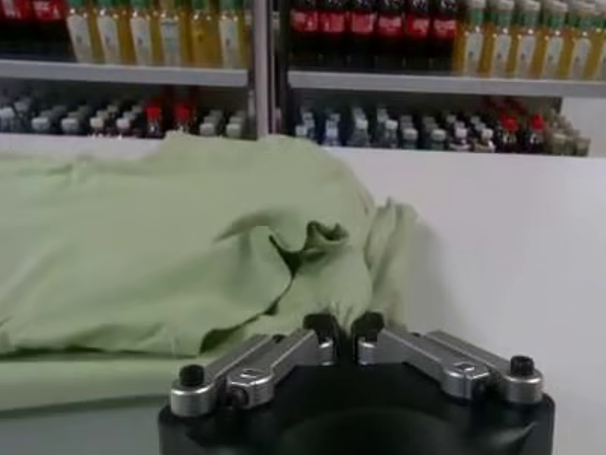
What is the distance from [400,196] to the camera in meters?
0.461

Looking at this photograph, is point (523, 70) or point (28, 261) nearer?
point (28, 261)

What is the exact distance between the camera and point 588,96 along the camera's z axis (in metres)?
1.301

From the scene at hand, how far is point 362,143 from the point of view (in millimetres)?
1374

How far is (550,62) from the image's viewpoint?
127.8 centimetres

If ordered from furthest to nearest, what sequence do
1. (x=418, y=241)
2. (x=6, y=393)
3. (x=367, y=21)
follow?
(x=367, y=21)
(x=418, y=241)
(x=6, y=393)

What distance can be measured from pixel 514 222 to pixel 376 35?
1002 millimetres

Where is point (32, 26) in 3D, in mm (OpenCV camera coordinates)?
(-657, -491, 1324)

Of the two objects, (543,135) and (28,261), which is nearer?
(28,261)

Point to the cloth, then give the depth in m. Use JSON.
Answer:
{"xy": [97, 249], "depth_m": 0.355}

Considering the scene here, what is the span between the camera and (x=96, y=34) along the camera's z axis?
1319 mm

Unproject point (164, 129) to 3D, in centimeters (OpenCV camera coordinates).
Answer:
(-37.3, -26.5, 143.0)

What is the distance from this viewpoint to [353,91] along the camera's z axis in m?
1.550

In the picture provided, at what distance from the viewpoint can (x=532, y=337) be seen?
0.932 feet

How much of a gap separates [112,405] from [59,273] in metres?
0.110

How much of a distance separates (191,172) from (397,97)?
1196 millimetres

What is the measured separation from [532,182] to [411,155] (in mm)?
133

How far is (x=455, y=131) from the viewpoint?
138.4cm
